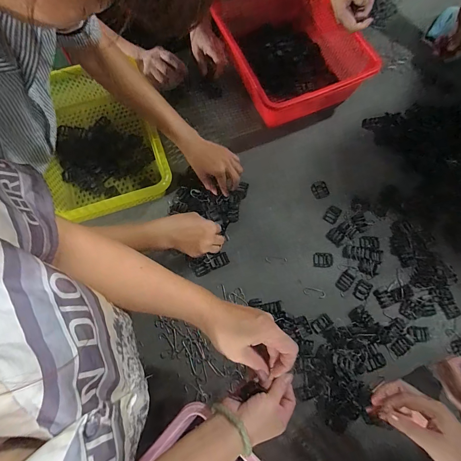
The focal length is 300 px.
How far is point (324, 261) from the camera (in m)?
0.618
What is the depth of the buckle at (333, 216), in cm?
64.8
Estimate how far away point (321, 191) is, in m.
0.664
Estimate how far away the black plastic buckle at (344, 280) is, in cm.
60.7
